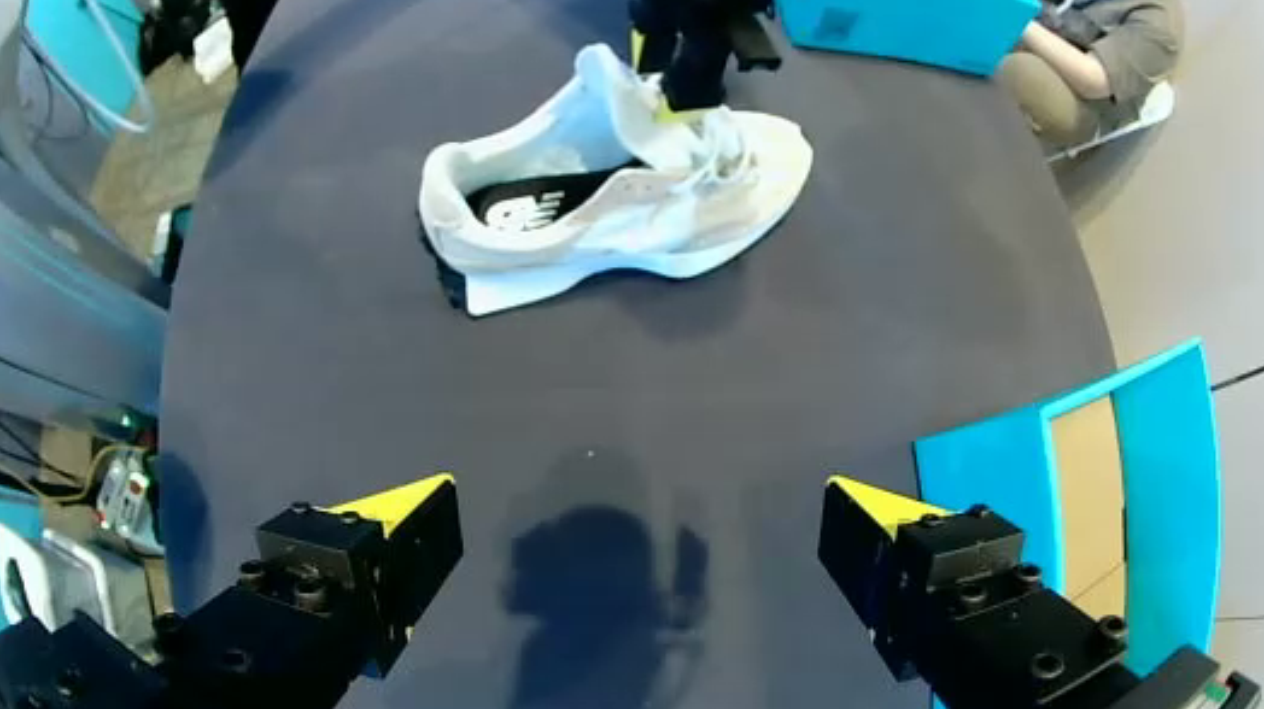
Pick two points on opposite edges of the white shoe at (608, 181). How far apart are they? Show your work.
Actual size: about 14.7 cm
Edges: (553, 99), (671, 276)
Size in the image = sqrt((671 - 553)^2 + (276 - 99)^2) = 213 px
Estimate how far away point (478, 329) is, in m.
0.351
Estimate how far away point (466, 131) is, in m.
0.409
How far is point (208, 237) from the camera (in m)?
0.354
